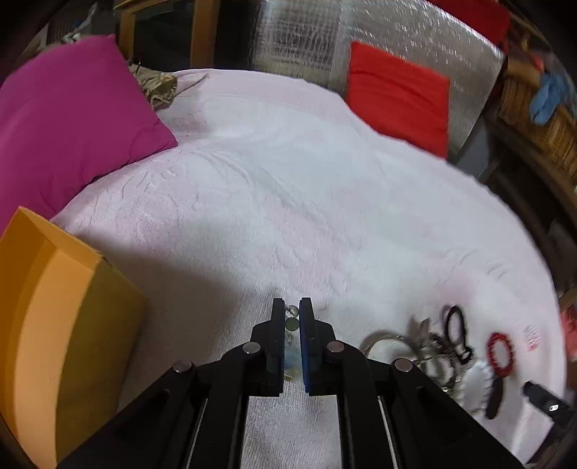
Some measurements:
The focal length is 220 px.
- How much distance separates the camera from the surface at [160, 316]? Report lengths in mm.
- The depth is 136 millimeters.
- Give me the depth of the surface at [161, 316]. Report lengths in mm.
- Maybe 136 millimeters.
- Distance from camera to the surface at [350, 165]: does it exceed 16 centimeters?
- yes
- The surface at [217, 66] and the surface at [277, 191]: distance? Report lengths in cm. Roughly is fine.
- approx 69 centimeters
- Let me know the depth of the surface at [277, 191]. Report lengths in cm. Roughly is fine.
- Its depth is about 24 centimeters.
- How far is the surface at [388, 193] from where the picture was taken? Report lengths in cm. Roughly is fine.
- I'd estimate 28 centimeters.
